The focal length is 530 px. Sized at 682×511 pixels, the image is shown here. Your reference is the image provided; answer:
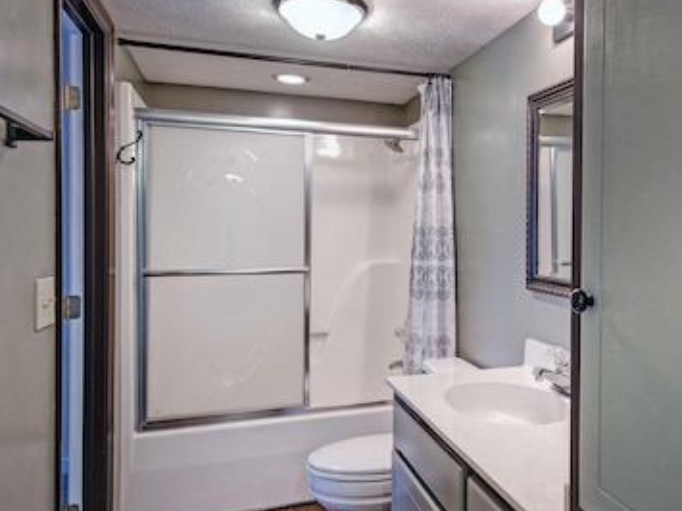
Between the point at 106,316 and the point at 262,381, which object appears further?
the point at 262,381

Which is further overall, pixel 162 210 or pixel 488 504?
pixel 162 210

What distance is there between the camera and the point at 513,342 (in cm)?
210

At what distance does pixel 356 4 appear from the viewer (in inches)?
77.6

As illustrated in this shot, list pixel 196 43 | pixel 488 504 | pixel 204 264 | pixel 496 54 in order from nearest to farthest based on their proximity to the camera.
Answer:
pixel 488 504 < pixel 496 54 < pixel 196 43 < pixel 204 264

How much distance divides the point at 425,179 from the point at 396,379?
107cm

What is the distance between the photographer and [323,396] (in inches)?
126

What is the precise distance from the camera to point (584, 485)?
869 mm

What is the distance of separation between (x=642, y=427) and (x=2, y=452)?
1.40 metres

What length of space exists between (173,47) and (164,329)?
4.62ft

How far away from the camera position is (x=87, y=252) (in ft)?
7.57

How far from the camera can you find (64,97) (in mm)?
1877

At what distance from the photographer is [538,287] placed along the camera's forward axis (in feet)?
6.19

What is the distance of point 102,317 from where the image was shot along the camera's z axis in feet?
7.68

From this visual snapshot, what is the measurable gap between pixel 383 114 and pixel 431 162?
111 centimetres

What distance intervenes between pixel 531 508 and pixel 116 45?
7.99 ft

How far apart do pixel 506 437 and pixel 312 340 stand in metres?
1.94

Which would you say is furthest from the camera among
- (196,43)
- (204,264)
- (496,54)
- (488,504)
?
(204,264)

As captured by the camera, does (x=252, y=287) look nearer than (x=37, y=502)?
No

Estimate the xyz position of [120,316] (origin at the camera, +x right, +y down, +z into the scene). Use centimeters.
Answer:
(-94, 26, 258)

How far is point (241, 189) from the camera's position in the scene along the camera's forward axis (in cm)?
309

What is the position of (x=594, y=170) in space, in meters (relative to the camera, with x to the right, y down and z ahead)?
(0.44, -0.15, 0.84)

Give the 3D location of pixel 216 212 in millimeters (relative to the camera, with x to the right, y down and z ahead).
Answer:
(-651, -244, 3064)
